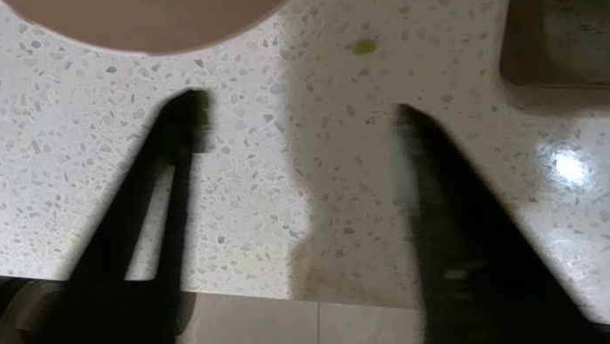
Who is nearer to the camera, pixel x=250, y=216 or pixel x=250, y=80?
Should be pixel x=250, y=80.

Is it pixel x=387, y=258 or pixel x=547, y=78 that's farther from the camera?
Pixel x=387, y=258 is farther.

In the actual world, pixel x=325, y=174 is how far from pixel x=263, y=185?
I'd say 0.028 meters.

